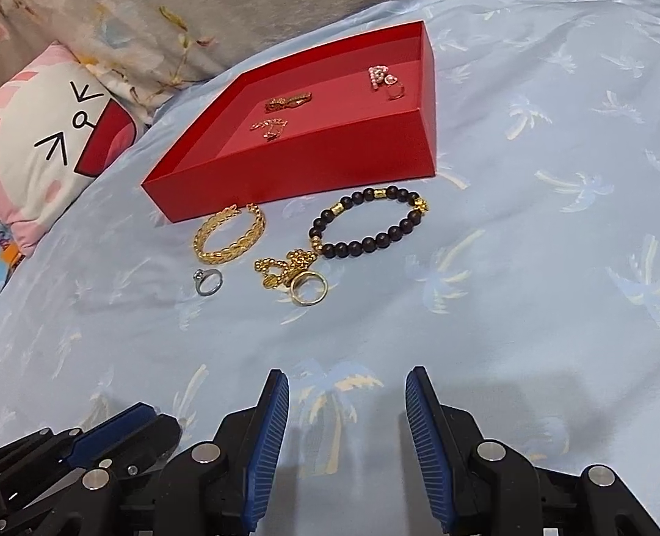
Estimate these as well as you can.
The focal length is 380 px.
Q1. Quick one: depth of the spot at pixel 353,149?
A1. Approx. 9.1 inches.

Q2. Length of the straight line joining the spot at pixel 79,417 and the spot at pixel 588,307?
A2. Approx. 12.4 inches.

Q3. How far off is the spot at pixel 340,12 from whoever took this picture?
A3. Approx. 19.9 inches.

